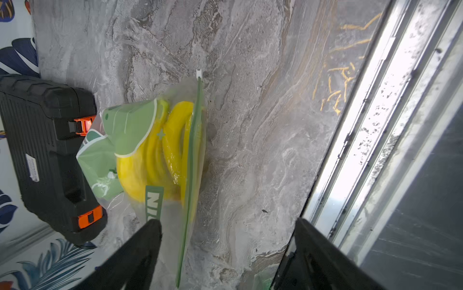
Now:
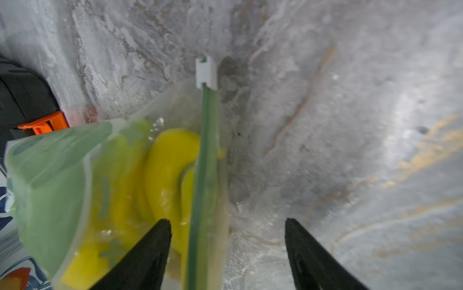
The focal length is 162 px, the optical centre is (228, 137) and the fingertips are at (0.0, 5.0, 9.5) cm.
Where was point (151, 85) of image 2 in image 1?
[171, 86]
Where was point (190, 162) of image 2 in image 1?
[189, 114]
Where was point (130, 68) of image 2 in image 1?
[161, 80]
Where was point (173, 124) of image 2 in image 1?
[180, 100]
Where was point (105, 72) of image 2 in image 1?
[144, 83]
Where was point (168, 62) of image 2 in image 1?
[181, 75]
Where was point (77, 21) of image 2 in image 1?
[134, 61]
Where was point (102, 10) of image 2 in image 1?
[151, 56]
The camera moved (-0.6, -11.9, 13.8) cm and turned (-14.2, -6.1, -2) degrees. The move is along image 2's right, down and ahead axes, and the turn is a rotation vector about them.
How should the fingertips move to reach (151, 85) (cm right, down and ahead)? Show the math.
In image 1: (171, 86)
Lens distortion: small, but non-square pixels can throw off triangulation
Depth by eye ~ 13.2 cm
Right of the camera ~ -6.2 cm
Down from the camera ~ -3.9 cm
Offset = (right, down, depth) - fingertips = (-6.2, -3.9, 13.2) - (0.0, 5.0, 9.5) = (-6.2, -8.9, 3.7) cm
Would the fingertips close on that exact spot? no
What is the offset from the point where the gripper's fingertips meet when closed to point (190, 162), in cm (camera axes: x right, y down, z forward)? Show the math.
In image 1: (189, 114)
Lens distortion: small
With the camera's turn undone = (189, 114) rotated by (14.2, 6.1, 2) degrees = (206, 70)
Parallax in y = 70 - 162 = -92 px
Pixels from centre = 70 - 137 = -67 px
Depth = (focal length * move down - pixels from centre * move ahead) / parallax = (162 * (-11.9) - (-67) * 13.8) / (-92) = (-1927.8 - (-924.6)) / (-92) = -1003.2 / (-92) = 10.9 cm
Right of the camera = (x - centre x) * depth / focal length = (190 - 228) * 10.9 / 162 = -2.6 cm
Down from the camera = (y - centre y) * depth / focal length = (162 - 137) * 10.9 / 162 = 1.7 cm
Offset = (right, down, depth) - fingertips = (-2.6, 1.7, 10.9) - (0.0, 5.0, 9.5) = (-2.6, -3.3, 1.4) cm
Would the fingertips close on that exact spot? no
